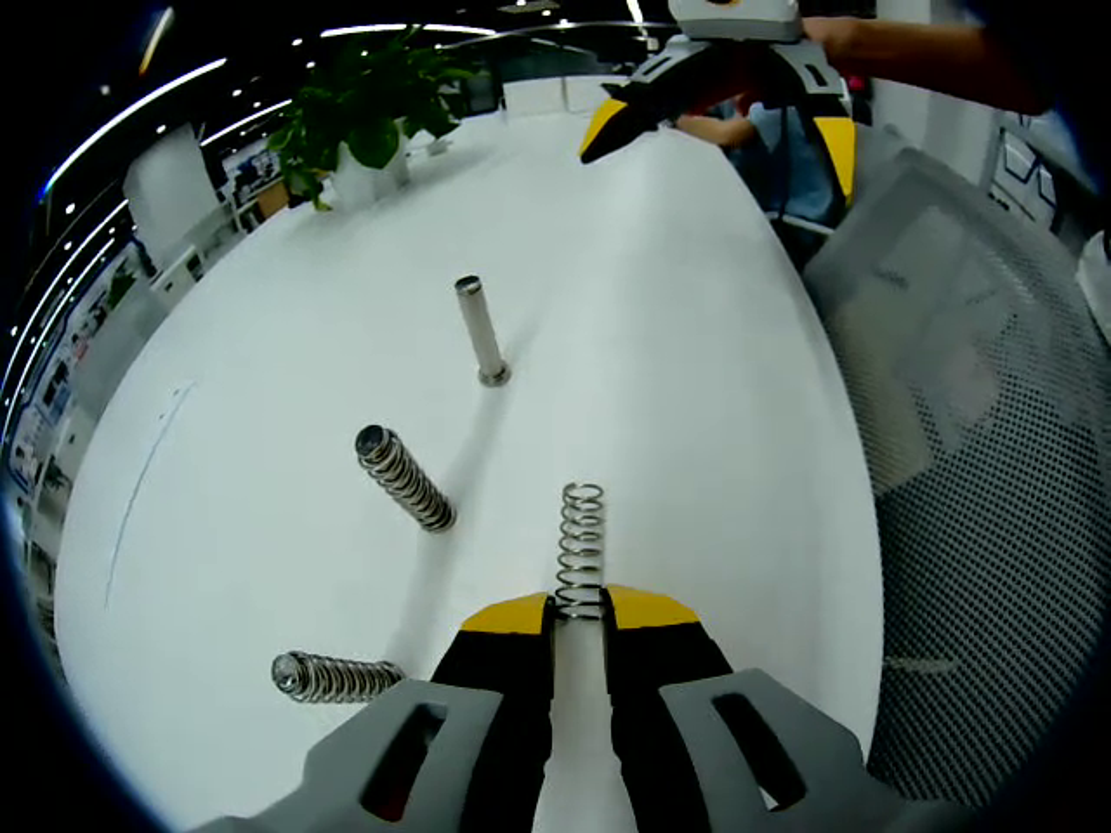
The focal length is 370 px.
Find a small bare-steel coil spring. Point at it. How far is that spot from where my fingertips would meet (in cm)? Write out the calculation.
Where the fingertips would meet: at (580, 595), depth ≈ 11.6 cm
Small bare-steel coil spring: at (580, 528), depth ≈ 14.0 cm
Ahead = object depth - fingertip depth = 14.0 - 11.6 = 2.4 cm
Right of the fingertips ≈ 0.1 cm
Down from the fingertips ≈ -1.7 cm
Straight-line distance = sqrt(ahead^2 + right^2 + down^2) = sqrt(2.4^2 + 0.1^2 + (-1.7)^2) = 2.9 cm
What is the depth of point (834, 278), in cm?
21.4
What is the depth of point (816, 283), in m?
0.232
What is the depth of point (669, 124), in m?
0.693
